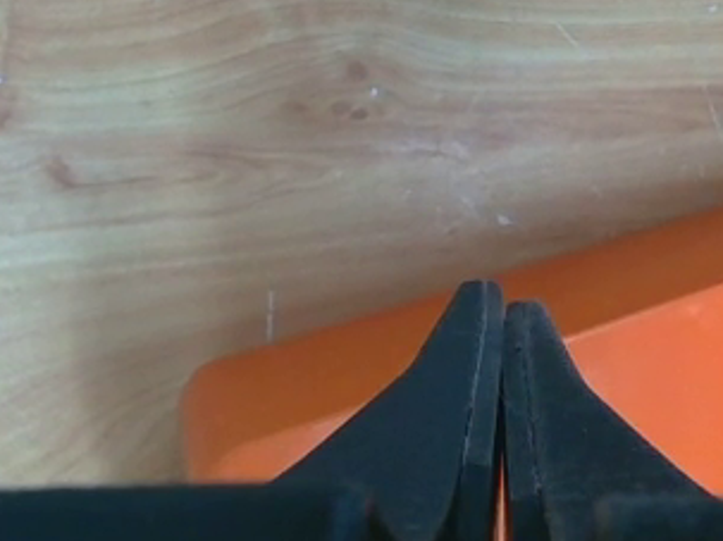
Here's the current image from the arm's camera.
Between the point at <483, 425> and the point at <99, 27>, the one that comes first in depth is the point at <483, 425>.
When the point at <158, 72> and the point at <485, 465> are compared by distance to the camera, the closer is the point at <485, 465>.
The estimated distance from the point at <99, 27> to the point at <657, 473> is 0.21 meters.
